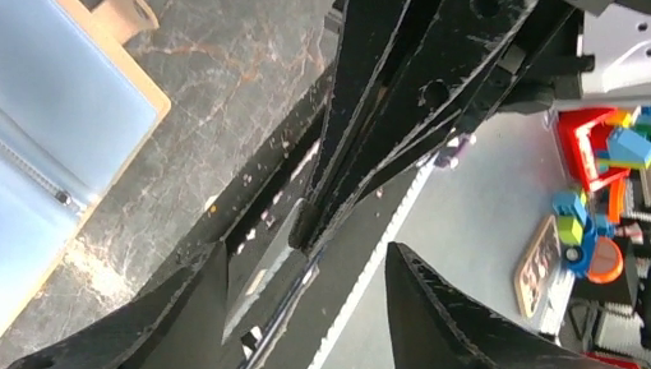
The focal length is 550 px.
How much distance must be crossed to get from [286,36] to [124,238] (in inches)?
6.99

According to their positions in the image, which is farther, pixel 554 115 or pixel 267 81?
pixel 554 115

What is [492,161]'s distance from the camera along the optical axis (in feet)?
2.125

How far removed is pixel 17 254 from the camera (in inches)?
9.58

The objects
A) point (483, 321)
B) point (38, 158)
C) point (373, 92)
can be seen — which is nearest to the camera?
point (483, 321)

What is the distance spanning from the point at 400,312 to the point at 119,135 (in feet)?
0.680

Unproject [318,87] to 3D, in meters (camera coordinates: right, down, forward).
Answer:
(-0.005, -0.072, 0.409)

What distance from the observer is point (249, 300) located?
0.359m

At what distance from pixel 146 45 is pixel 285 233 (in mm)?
157

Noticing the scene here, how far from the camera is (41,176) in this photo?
0.250 meters

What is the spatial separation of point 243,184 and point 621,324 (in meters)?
3.718

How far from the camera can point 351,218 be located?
437 mm

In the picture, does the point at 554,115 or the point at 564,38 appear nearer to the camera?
the point at 564,38

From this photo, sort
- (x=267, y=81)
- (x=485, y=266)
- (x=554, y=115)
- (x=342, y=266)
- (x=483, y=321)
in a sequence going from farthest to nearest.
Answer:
1. (x=554, y=115)
2. (x=485, y=266)
3. (x=342, y=266)
4. (x=267, y=81)
5. (x=483, y=321)

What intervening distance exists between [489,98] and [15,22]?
204mm

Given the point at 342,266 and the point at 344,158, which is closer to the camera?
the point at 344,158

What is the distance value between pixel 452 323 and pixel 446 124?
138 mm

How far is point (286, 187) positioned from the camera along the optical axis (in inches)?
15.17

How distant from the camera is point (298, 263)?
0.394 m

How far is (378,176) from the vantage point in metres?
0.219

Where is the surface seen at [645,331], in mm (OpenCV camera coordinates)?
(1925, 885, 3356)

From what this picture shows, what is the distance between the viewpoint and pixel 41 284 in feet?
0.840

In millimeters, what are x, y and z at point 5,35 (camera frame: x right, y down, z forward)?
(-139, -65, 236)
